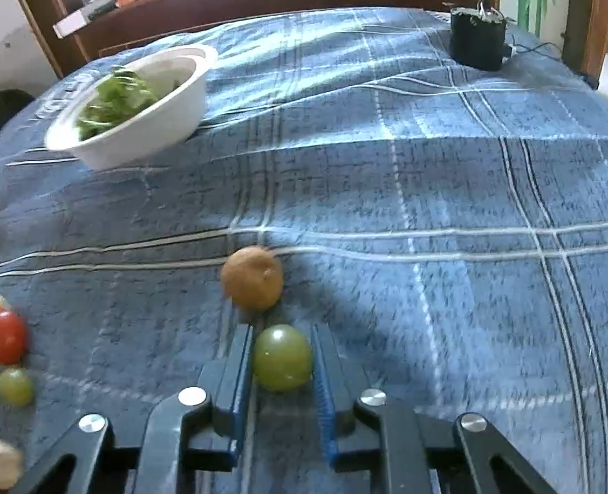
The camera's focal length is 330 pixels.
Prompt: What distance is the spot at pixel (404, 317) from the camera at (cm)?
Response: About 12.2cm from the camera.

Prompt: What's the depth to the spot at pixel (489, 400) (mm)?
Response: Roughly 95mm from the viewpoint.

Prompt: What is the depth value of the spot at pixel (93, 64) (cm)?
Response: Maybe 43.5cm.

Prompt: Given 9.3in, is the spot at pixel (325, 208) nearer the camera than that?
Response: Yes

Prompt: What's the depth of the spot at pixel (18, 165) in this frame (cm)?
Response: The camera is 25.1cm from the spot at pixel (18, 165).

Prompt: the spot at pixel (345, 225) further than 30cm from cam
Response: No

